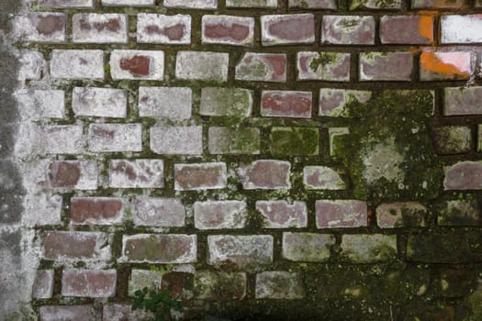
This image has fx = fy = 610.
the red brick at [88, 282] camera depth:
1.41 m
dist the surface at [103, 210] to the pale brick at [115, 138]:
0.17 m
estimated 3D distance, the red brick at [88, 282] to the brick at [160, 249]:
0.18 m
the surface at [320, 228] to the surface at [458, 226] straight line:
0.32 m
